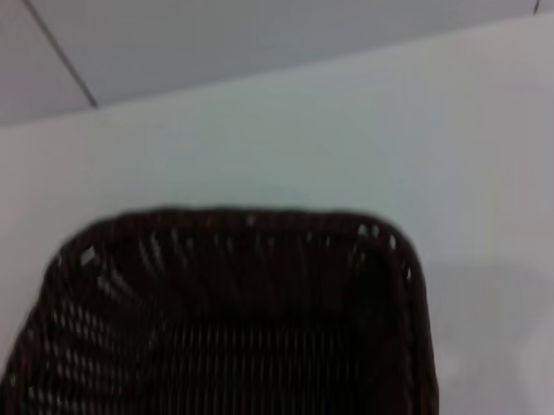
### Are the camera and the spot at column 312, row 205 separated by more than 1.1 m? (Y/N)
N

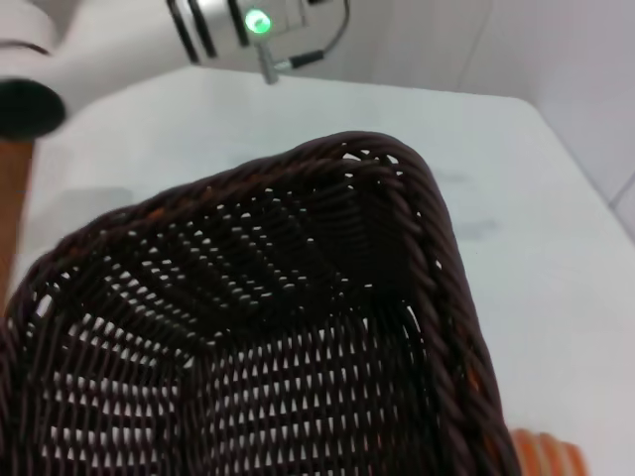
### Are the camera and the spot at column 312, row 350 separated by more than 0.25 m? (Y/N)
Y

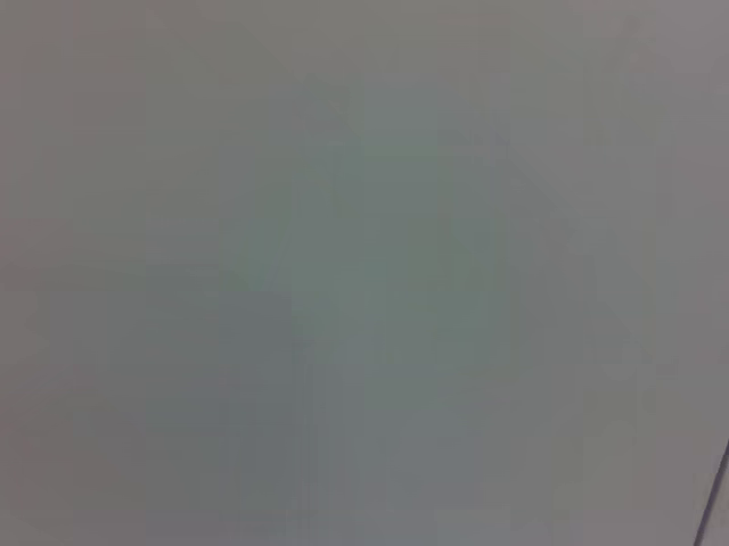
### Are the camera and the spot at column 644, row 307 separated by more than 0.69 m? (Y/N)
N

